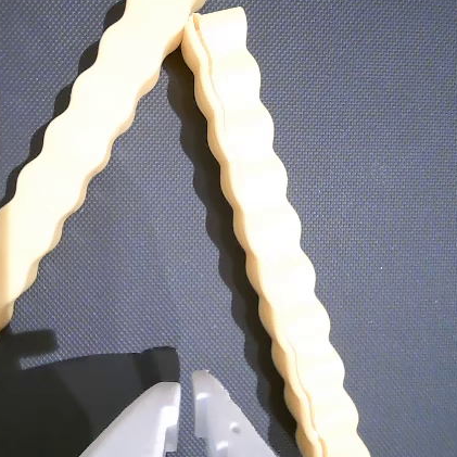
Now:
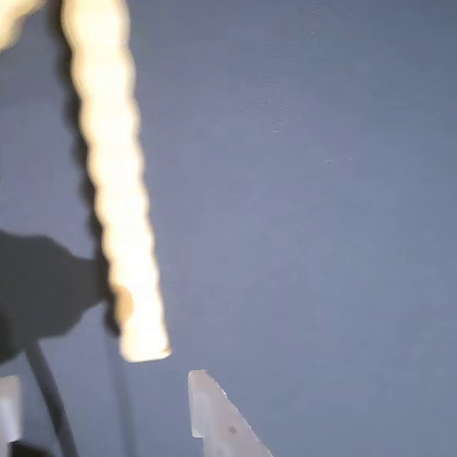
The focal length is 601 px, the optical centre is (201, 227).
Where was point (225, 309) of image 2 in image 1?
[421, 404]
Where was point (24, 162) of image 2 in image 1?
[179, 270]
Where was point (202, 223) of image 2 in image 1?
[389, 311]
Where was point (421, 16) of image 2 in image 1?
out of view
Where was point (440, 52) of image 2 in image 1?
out of view
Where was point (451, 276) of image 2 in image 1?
out of view
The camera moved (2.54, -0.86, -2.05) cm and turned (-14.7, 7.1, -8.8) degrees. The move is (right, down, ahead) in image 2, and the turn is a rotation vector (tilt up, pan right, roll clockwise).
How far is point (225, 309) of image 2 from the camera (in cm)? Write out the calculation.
Match in image 1: (421, 404)
Lens distortion: too large to triangulate
Depth ≈ 16.4 cm
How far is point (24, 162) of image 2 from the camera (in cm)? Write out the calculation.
Match in image 1: (179, 270)
Lens distortion: too large to triangulate
Depth ≈ 14.3 cm
